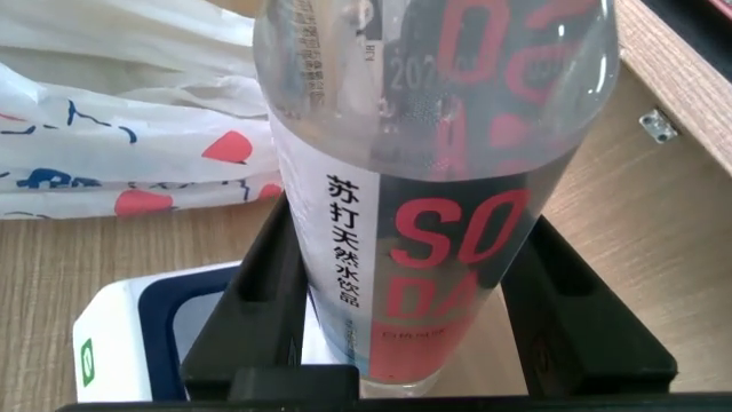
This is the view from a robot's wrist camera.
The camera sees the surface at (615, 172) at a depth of 32.3 cm.
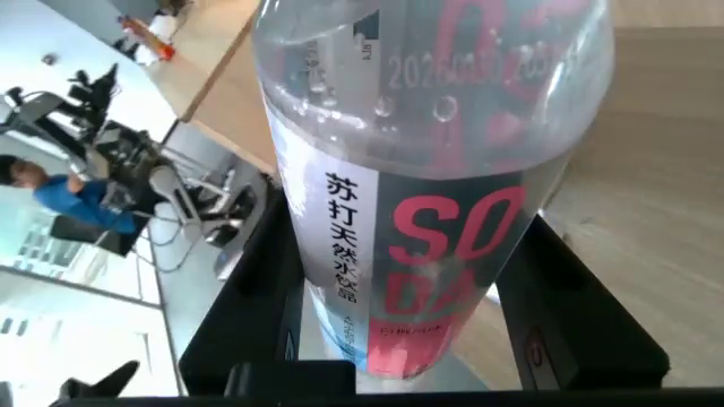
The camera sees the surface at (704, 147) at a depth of 37.1 cm.
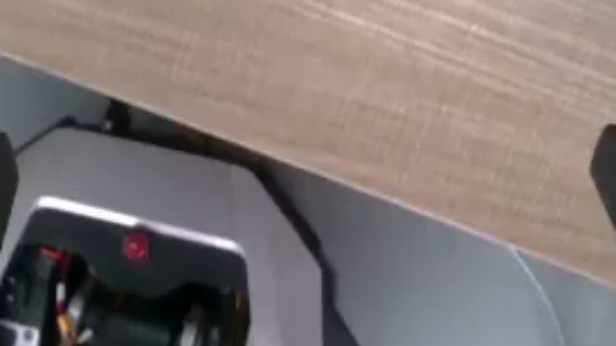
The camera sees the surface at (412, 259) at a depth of 104.6 cm.
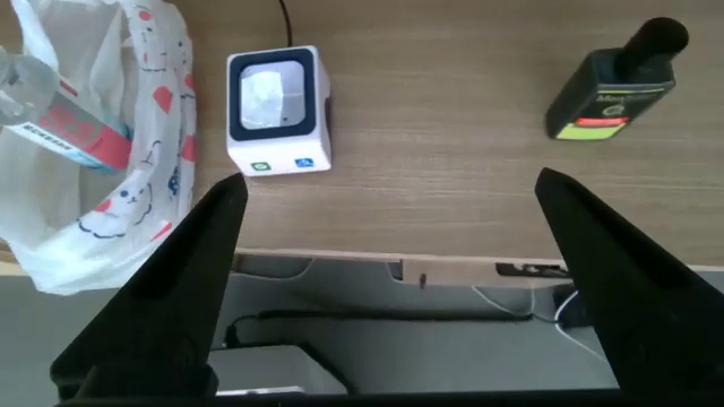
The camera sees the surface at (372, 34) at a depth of 43.2 cm.
